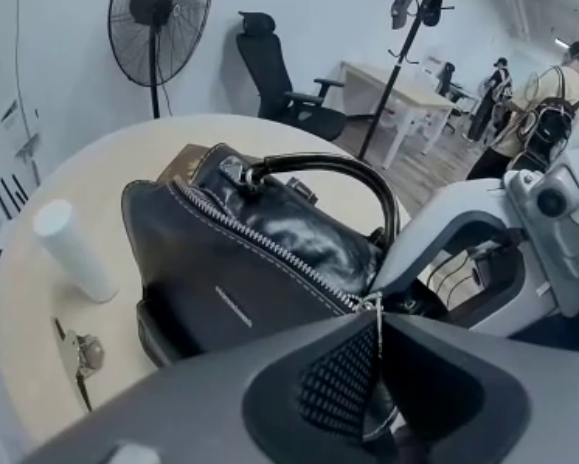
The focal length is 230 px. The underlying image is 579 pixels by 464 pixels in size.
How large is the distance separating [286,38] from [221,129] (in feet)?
4.741

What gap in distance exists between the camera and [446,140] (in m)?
2.889

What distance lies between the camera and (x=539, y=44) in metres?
1.949

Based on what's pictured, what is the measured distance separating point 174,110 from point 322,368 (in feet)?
6.565

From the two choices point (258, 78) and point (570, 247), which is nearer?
point (570, 247)

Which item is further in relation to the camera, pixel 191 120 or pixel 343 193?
pixel 191 120

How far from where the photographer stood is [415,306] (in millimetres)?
131

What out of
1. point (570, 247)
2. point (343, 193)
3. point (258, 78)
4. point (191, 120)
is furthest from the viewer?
point (258, 78)

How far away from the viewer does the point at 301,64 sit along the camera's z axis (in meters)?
1.824

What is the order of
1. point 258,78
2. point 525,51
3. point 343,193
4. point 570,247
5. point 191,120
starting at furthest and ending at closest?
point 525,51
point 258,78
point 191,120
point 343,193
point 570,247

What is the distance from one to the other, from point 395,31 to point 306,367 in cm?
302.8

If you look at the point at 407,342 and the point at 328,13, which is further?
the point at 328,13

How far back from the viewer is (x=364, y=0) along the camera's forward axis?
4.810ft

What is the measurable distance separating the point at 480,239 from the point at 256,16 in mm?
1858

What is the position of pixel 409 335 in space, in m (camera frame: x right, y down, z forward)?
(0.042, 0.042, 0.079)

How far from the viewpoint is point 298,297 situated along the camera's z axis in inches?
5.22

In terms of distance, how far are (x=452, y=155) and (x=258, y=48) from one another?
2.824 m

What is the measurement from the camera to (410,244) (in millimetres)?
126

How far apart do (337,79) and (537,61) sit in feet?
15.528

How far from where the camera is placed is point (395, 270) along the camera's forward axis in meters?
0.124

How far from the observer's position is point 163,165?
61.5cm

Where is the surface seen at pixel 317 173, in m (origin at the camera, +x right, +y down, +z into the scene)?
(0.075, -0.170, 0.667)

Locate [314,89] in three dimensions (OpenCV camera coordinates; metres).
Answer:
(0.170, -1.407, 2.095)
